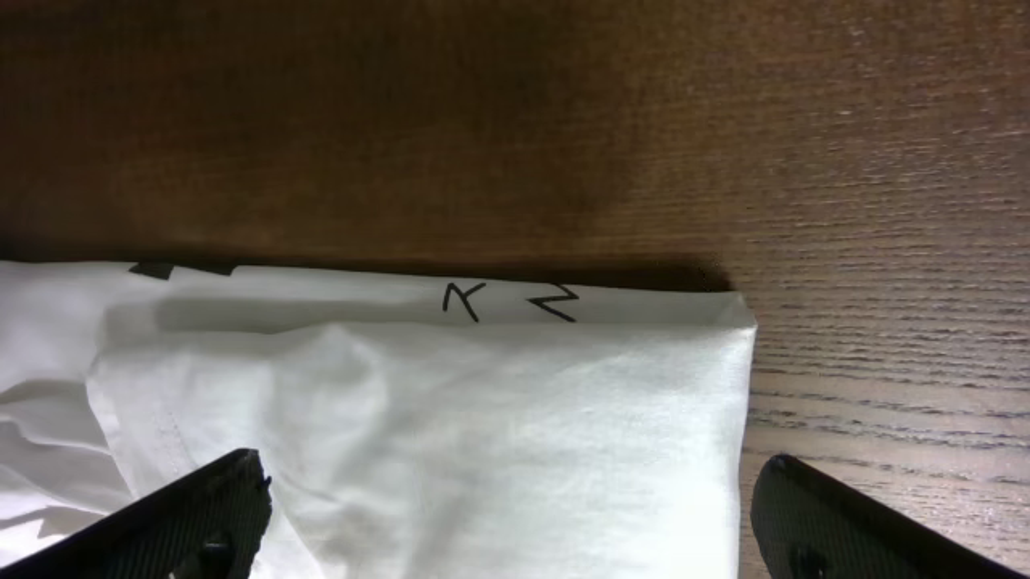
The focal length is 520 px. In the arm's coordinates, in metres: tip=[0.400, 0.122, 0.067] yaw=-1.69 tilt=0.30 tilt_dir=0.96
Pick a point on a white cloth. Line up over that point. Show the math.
White cloth: at (655, 346)
Going straight down, the gripper lands at: (560, 366)
Offset right in the picture ~ 0.024 m
Offset up in the picture ~ 0.007 m
Picture right, in the arm's axes = (cos(yaw), sin(yaw)) = (cos(-1.69), sin(-1.69)) = (-0.119, -0.993)
Picture up, in the arm's axes = (-sin(yaw), cos(yaw)) = (0.993, -0.119)
Move = offset right * picture right + offset up * picture up = 0.024 * (-0.119, -0.993) + 0.007 * (0.993, -0.119) = (0.004, -0.025) m
New position = tip + move = (0.400, 0.122) + (0.004, -0.025) = (0.404, 0.097) m
Length of the move = sqrt(0.004**2 + (-0.025)**2) = 0.025 m
Lined up to begin with (within 0.02 m)? 0.025 >= 0.02, so no
